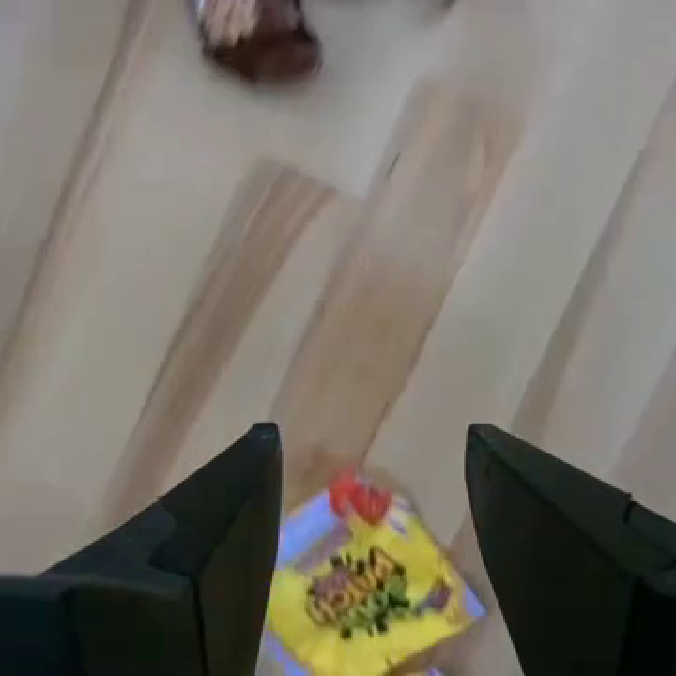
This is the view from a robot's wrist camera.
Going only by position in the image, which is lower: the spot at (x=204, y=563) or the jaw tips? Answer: the spot at (x=204, y=563)
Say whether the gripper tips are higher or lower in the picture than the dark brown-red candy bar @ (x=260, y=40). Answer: lower
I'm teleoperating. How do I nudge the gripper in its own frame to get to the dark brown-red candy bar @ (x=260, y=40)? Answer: 3.0 cm left; 8.1 cm up; 12.2 cm forward
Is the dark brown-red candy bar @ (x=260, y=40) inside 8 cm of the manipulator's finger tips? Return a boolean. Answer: false
